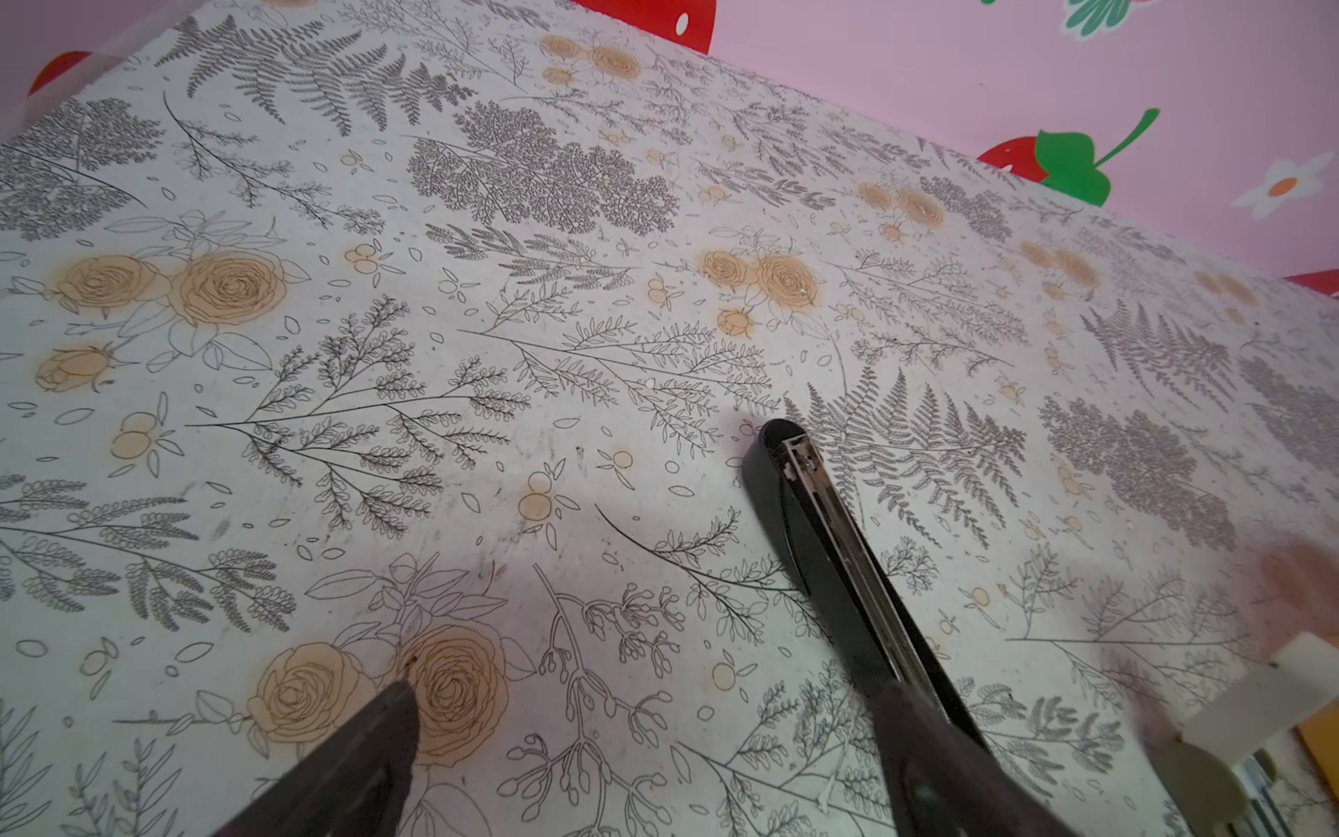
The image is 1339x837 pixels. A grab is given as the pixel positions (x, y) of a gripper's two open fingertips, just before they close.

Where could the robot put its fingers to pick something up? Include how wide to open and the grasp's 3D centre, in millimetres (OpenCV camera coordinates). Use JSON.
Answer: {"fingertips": [[743, 578], [875, 538]], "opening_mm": 69, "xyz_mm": [69, 48, 200]}

